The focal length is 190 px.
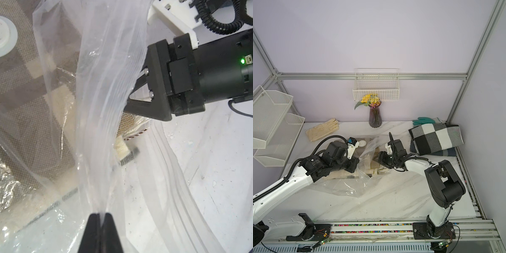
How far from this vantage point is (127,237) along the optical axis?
0.30m

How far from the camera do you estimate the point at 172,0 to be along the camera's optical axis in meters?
0.21

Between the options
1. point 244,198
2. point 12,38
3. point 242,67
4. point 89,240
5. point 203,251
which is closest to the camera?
point 89,240

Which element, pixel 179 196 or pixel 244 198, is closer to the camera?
pixel 179 196

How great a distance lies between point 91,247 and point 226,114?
0.39 metres

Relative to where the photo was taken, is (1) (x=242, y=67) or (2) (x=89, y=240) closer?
(2) (x=89, y=240)

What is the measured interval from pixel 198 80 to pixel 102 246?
15.1 centimetres

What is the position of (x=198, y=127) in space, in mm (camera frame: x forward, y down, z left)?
(373, 1, -129)

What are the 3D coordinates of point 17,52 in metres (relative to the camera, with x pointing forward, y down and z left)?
(0.242, -0.095, 0.149)

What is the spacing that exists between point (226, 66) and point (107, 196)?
0.15 metres

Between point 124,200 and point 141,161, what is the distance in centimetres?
6.4

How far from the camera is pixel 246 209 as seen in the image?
1.225 feet

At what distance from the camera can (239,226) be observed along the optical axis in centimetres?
36.3

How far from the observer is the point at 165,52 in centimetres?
18.4

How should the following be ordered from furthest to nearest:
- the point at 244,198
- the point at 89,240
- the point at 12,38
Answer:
the point at 244,198
the point at 12,38
the point at 89,240

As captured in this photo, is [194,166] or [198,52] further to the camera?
[194,166]

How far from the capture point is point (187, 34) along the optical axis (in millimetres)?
180

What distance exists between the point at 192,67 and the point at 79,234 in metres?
0.24

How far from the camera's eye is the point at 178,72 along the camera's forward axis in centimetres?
18.0

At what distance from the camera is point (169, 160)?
342 millimetres

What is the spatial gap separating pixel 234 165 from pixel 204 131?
79 millimetres

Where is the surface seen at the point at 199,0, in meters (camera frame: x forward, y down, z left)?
(0.198, -0.120, -0.072)

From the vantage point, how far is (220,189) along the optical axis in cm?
36.4
